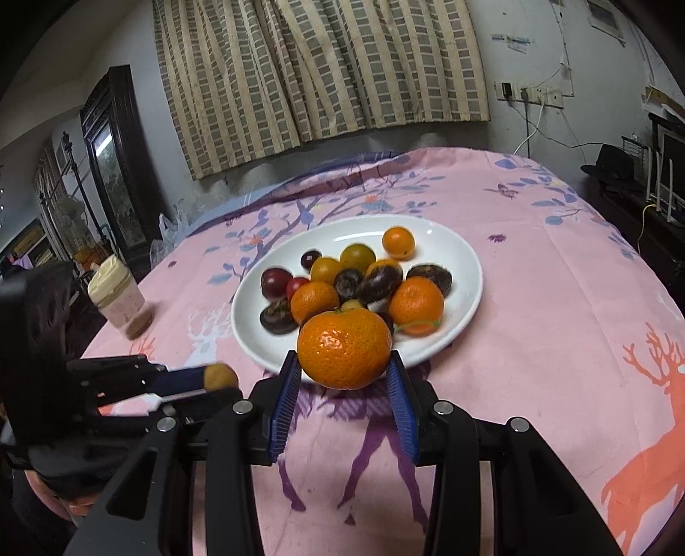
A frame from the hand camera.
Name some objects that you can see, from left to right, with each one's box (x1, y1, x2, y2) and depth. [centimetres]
1. clear plastic bag: [150, 210, 189, 269]; 117.9 cm
2. white plate: [231, 215, 483, 372]; 29.0 cm
3. red cherry tomato: [261, 267, 292, 301]; 27.1 cm
4. red cherry tomato: [286, 277, 310, 301]; 26.5 cm

